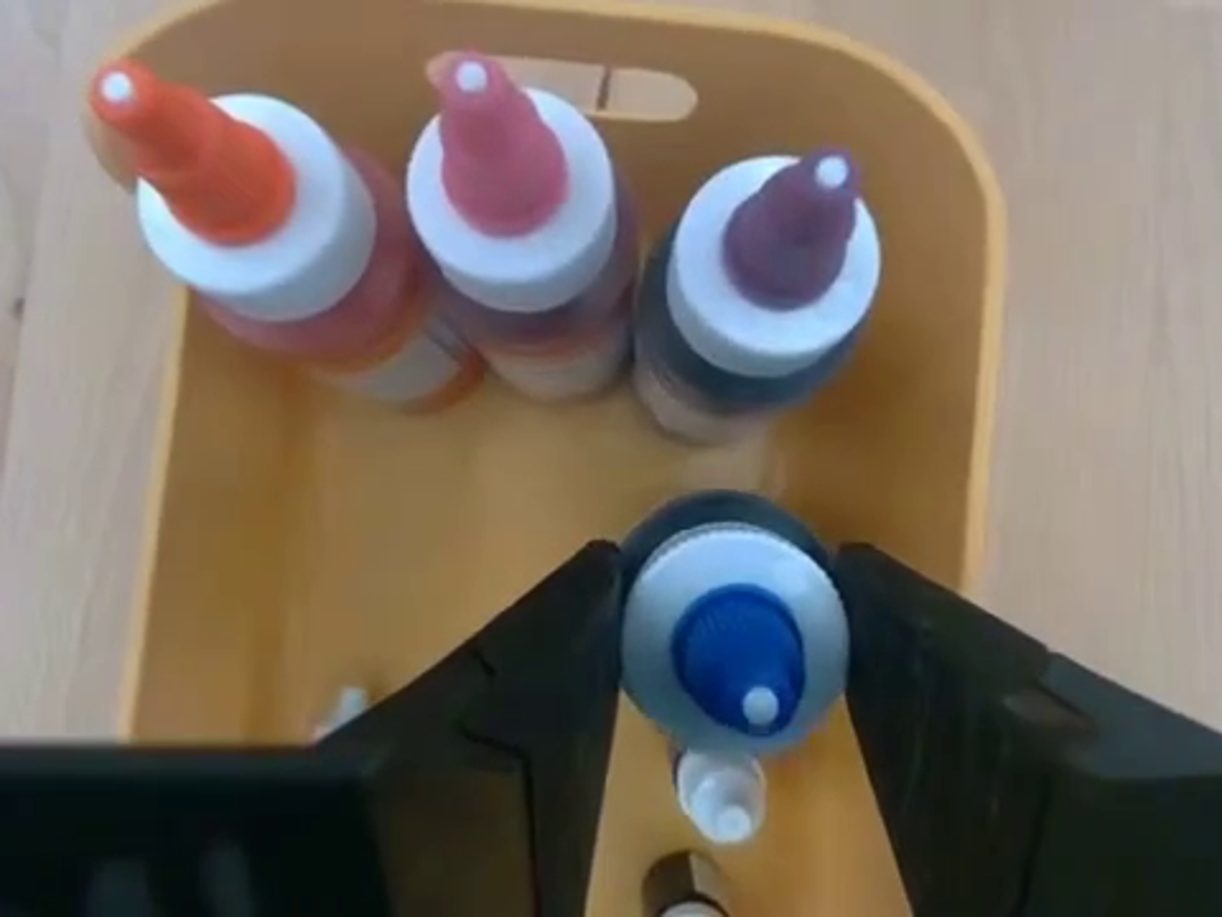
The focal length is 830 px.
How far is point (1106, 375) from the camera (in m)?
0.210
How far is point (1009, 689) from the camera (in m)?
0.068
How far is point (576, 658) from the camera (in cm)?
8.1
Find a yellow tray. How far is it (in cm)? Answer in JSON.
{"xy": [360, 523], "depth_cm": 19.9}
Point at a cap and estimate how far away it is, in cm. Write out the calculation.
Location: (215, 164)
Opposite edges: (162, 195), (215, 108)
Size in pixels = √((215 - 162)² + (195 - 108)²) = 102 px
Actual size ≈ 1.2 cm
Distance from the camera = focal length · actual size / size in pixels = 830 · 1.2 / 102 = 9.8 cm
